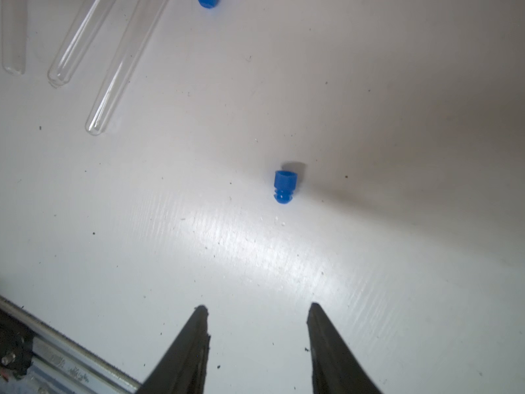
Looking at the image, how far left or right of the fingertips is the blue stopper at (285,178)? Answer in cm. 2.2cm right
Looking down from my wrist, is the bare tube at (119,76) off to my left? yes
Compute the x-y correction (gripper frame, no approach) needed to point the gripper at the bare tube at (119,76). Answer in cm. 11.5cm left / 8.7cm up
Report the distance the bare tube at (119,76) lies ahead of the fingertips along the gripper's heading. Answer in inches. around 5.7in
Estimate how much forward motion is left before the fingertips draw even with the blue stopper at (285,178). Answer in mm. around 81mm
